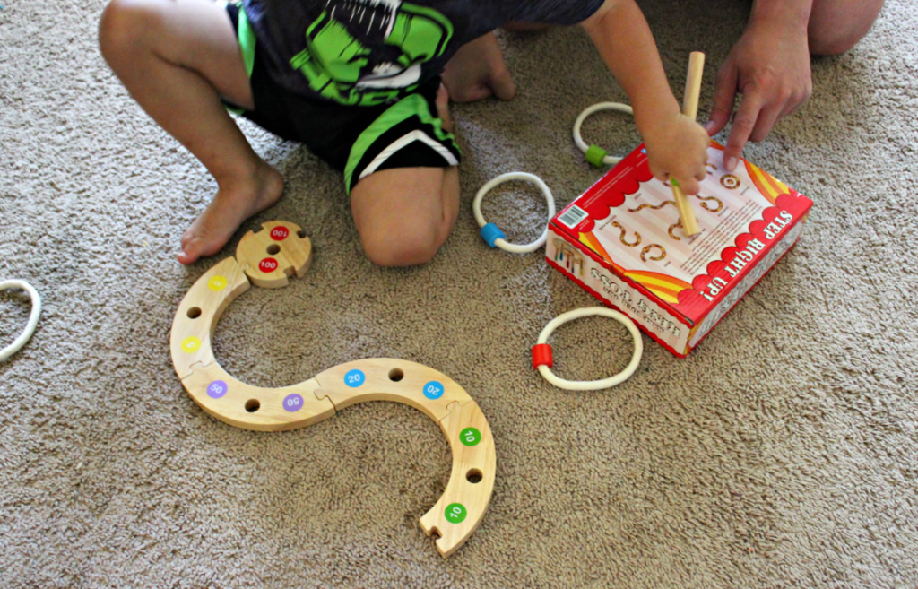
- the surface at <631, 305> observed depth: 107.7 cm
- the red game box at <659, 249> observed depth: 106.9 cm
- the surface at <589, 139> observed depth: 126.0 cm
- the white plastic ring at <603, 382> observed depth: 104.8 cm
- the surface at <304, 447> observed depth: 103.7 cm
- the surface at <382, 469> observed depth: 102.0 cm
